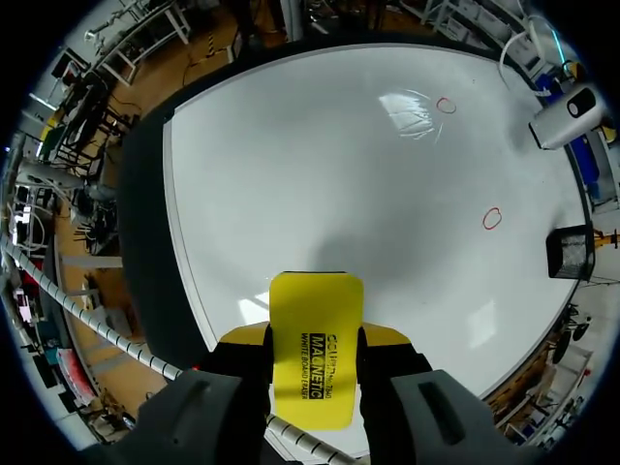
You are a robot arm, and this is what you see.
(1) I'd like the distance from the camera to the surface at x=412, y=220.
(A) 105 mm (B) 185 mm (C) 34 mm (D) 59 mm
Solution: (B) 185 mm
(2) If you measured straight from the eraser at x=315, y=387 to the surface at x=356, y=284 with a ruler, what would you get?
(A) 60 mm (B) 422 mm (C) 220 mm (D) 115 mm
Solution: (A) 60 mm
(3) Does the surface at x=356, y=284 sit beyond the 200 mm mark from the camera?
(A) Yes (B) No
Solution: (B) No
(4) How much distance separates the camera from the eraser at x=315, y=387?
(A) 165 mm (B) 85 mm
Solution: (B) 85 mm
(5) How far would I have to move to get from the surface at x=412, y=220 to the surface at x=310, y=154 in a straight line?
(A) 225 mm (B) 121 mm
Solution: (B) 121 mm
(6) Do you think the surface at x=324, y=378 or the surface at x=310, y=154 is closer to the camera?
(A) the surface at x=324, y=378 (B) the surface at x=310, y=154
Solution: (A) the surface at x=324, y=378
